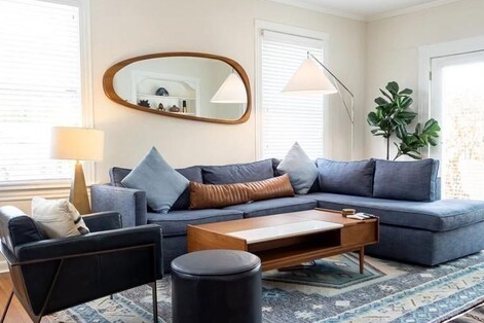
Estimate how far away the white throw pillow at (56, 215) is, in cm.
221.9
